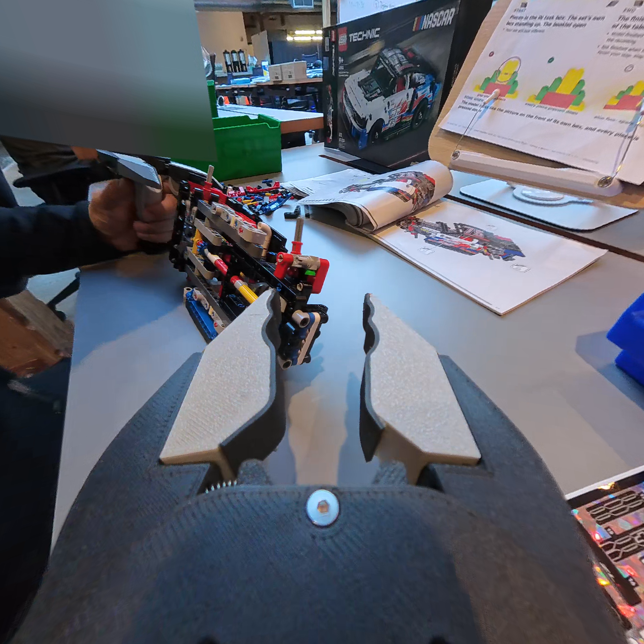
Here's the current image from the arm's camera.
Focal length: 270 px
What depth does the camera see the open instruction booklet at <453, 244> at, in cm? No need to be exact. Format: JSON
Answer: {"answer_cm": 36}
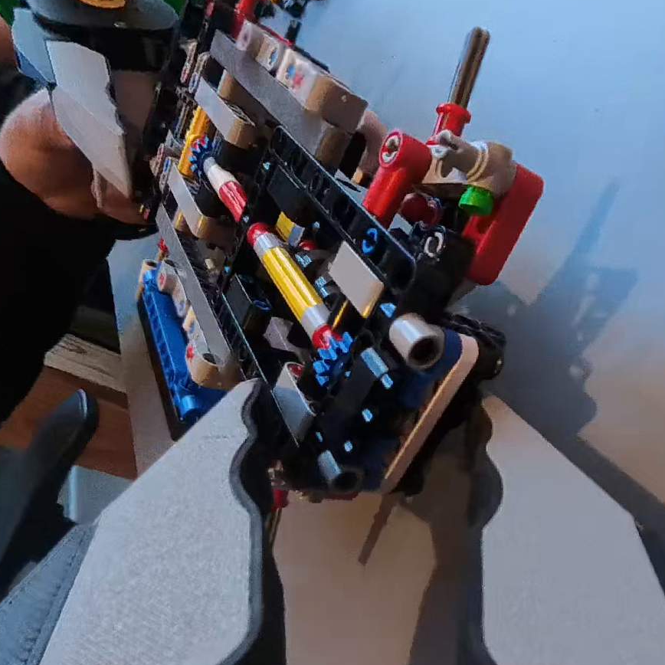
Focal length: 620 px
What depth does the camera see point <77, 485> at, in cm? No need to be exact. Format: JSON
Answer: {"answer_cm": 273}
